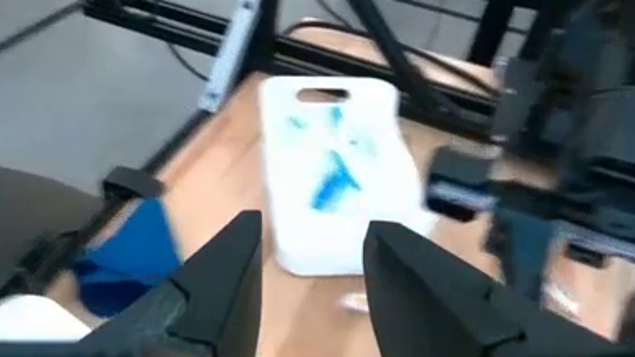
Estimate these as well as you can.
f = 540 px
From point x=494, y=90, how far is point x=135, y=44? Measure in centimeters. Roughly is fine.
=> 188 cm.
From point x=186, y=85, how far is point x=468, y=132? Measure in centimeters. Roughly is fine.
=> 160 cm.
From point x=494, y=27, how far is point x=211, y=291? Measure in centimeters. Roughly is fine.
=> 100 cm.
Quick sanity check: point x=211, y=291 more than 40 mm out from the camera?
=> Yes.
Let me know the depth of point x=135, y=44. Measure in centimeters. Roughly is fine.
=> 224 cm.
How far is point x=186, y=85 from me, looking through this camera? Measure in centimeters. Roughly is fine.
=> 206 cm.
